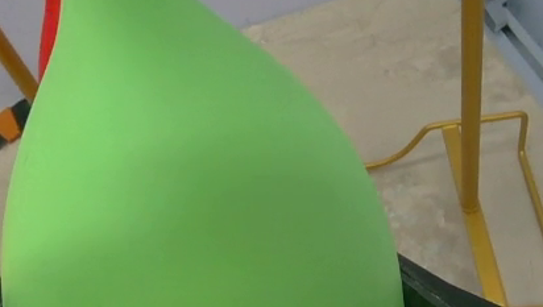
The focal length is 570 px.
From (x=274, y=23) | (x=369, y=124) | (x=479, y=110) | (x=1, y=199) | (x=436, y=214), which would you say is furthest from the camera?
(x=274, y=23)

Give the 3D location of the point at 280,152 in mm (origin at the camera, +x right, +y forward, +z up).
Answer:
(1, 81, 0)

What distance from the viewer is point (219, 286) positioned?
0.252 feet

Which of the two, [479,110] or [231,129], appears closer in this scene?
[231,129]

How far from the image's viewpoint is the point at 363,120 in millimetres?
503

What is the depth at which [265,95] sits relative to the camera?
0.084 meters

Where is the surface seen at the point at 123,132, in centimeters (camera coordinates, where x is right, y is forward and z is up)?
(-2.0, 7.6, 0.3)

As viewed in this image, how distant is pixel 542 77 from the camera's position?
0.512 m

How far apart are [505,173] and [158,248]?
409 mm

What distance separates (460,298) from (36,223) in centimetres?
7.0

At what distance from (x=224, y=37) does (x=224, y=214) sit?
2.7 cm

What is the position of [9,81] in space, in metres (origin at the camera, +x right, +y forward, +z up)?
(-0.294, 0.620, 0.081)

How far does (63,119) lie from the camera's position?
0.079 meters

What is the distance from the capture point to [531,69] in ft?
1.701

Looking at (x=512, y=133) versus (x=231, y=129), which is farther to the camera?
(x=512, y=133)

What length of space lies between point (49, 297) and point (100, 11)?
0.133 feet

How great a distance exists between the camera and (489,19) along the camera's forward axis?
56.2 cm

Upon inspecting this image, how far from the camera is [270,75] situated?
87 mm

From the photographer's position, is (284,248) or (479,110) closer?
(284,248)

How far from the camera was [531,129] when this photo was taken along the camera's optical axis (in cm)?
45.8

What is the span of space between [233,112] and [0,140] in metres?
0.595

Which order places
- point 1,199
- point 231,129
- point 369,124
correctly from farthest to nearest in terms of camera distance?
point 1,199 > point 369,124 > point 231,129
